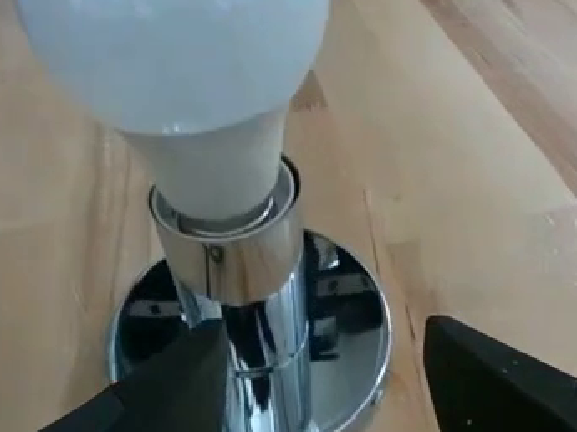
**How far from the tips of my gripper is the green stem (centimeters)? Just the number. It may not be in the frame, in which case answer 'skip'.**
skip

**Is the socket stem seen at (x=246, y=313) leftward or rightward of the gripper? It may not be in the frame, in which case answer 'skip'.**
left

